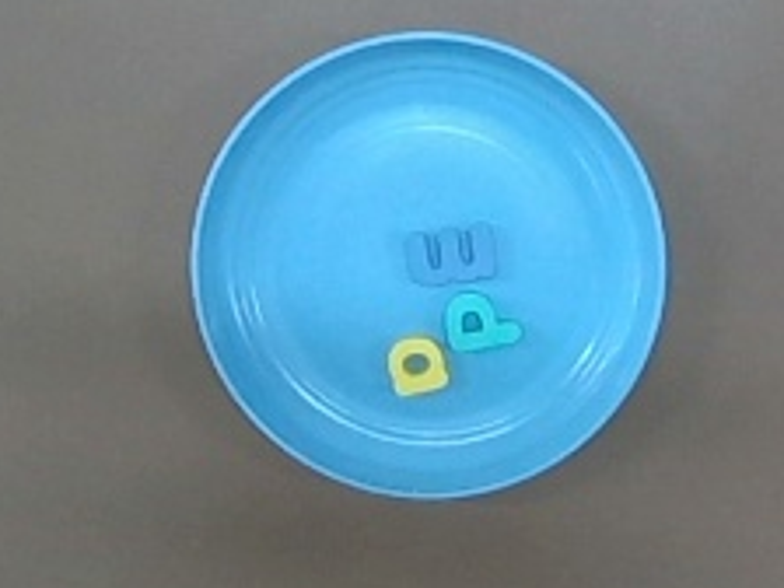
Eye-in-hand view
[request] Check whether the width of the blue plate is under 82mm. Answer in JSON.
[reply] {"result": false}
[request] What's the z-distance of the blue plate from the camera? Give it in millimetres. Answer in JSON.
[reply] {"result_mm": 586}
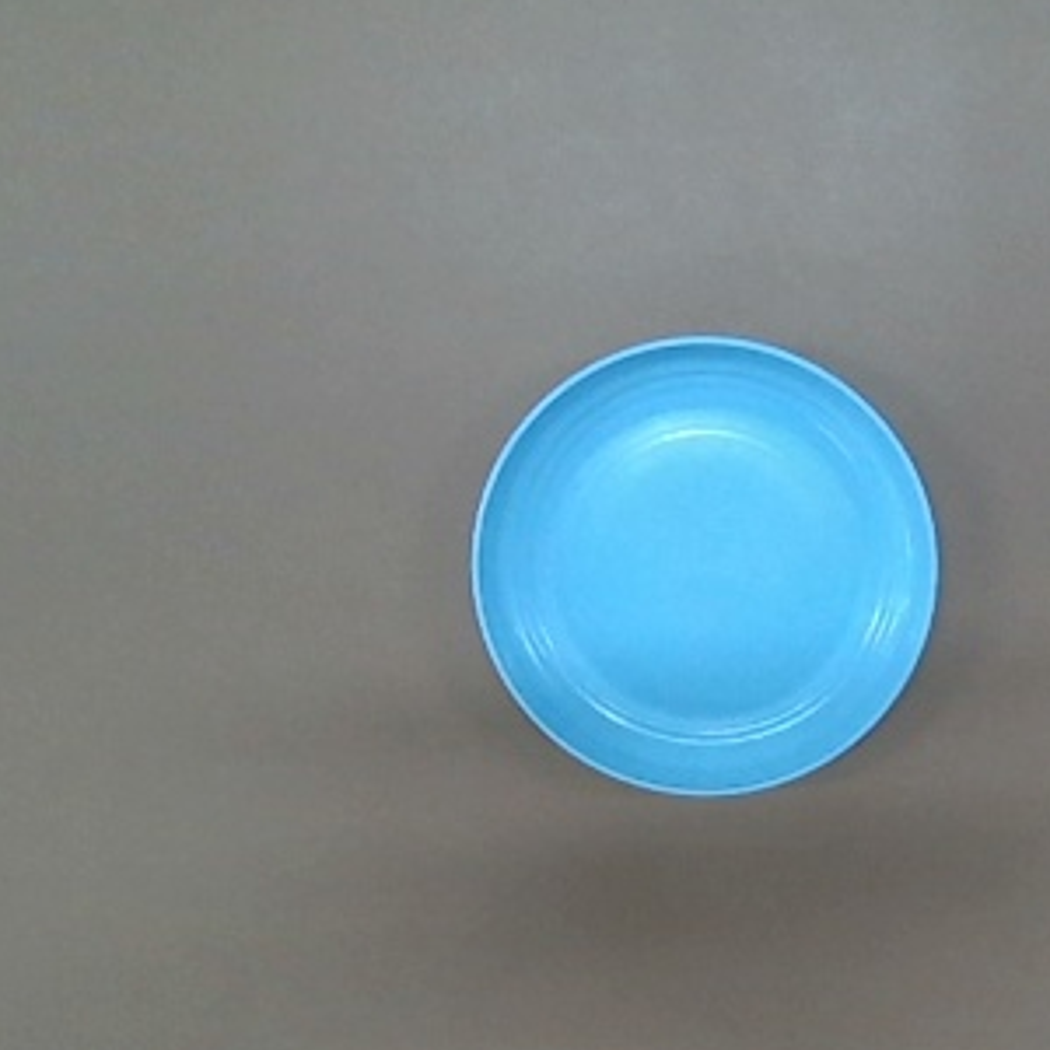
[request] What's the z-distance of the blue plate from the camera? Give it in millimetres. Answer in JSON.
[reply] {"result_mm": 596}
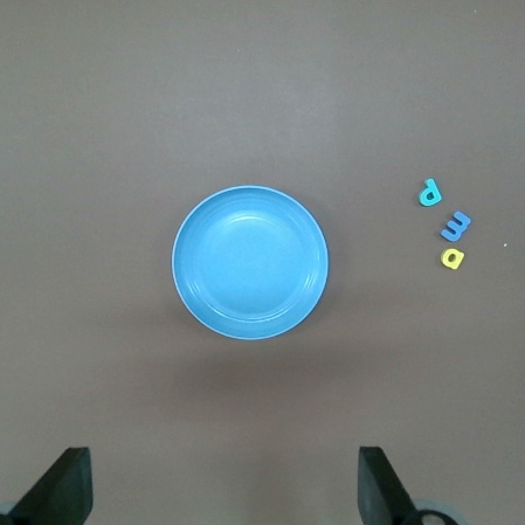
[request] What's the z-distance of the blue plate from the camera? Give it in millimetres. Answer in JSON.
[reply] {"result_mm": 592}
